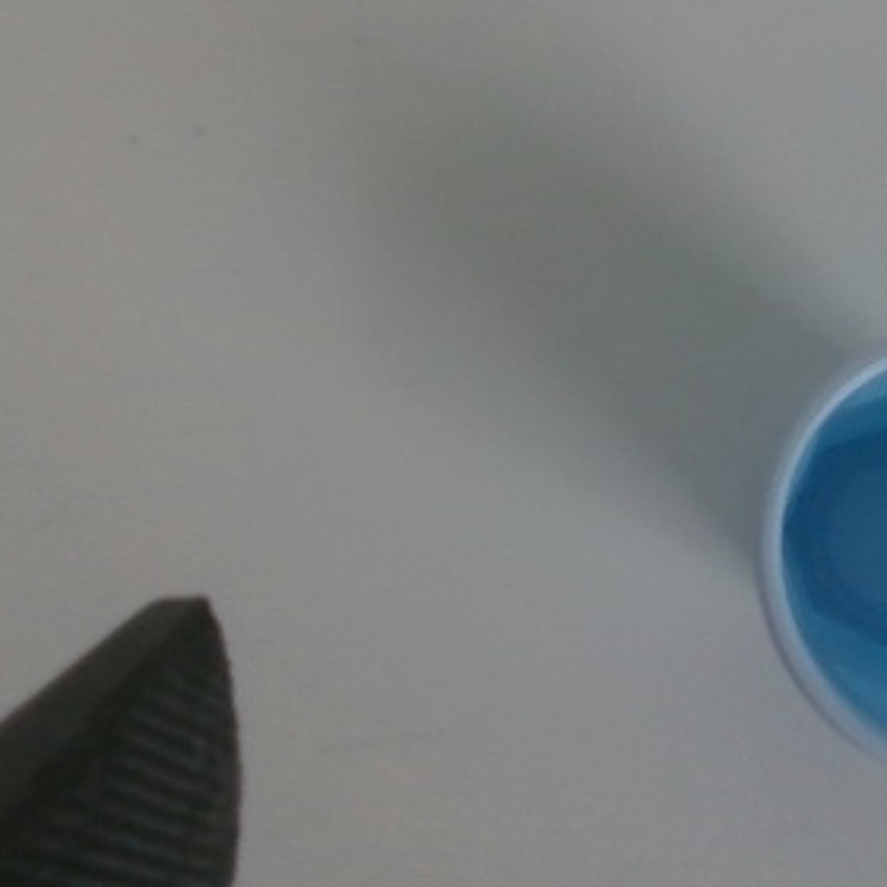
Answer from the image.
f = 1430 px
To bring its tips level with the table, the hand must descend 0.175 m.
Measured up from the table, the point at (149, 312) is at 0.000 m.
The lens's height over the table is 0.297 m.
